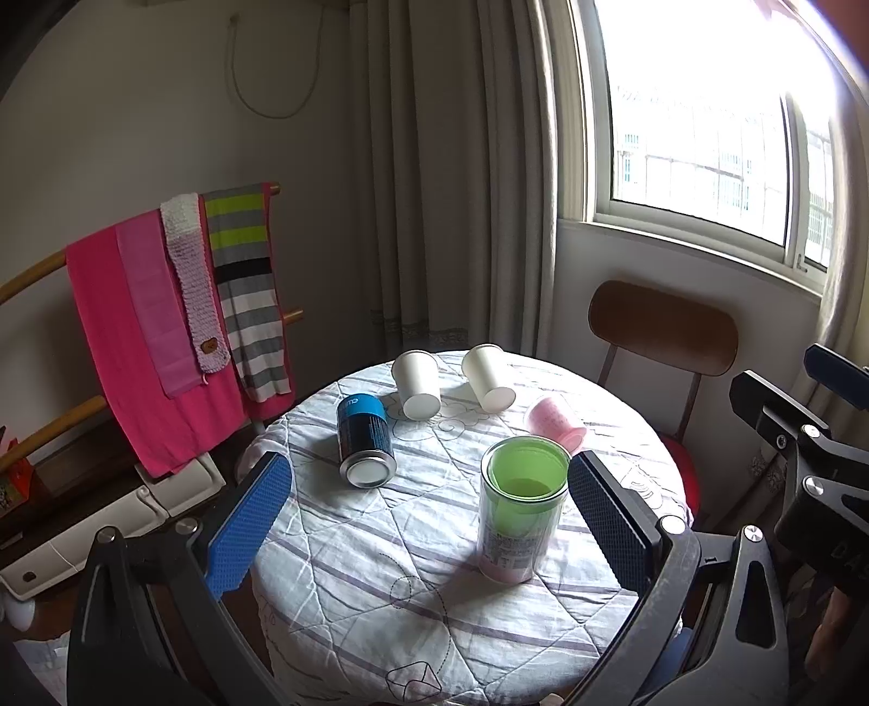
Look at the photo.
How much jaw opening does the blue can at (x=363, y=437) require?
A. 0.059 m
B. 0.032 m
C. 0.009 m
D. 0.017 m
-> A. 0.059 m
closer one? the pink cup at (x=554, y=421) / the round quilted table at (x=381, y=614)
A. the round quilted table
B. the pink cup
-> A. the round quilted table
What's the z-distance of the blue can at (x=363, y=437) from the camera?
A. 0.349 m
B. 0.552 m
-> A. 0.349 m
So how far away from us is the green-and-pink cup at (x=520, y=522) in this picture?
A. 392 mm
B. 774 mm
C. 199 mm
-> C. 199 mm
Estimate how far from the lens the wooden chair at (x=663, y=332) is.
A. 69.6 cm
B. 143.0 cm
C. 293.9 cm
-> A. 69.6 cm
